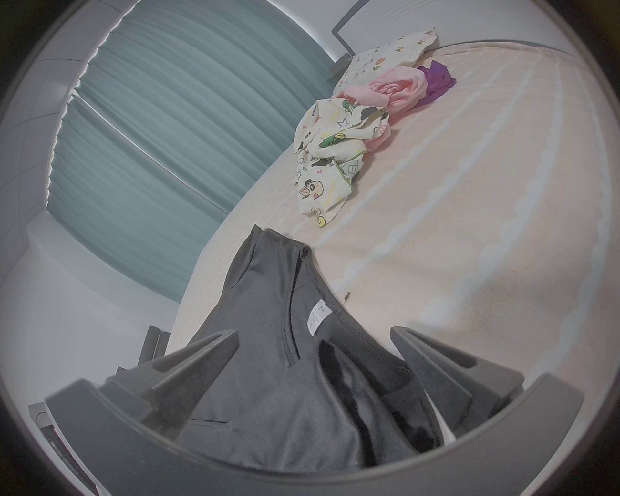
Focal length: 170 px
lens-to-spot at (229, 179) distance:
1.39 metres
the spot at (397, 255) z-depth:
0.14 metres
the spot at (217, 351) depth from viewpoint:
0.07 metres
camera range to the spot at (279, 136):
1.30 metres
more distant of the spot at (232, 389) / the spot at (172, 257):
the spot at (172, 257)
the spot at (217, 351) / the spot at (397, 255) distance:
0.15 metres
Distance (the spot at (229, 179), the spot at (172, 257)):
1.21 metres
the spot at (220, 147) z-depth:
1.21 metres
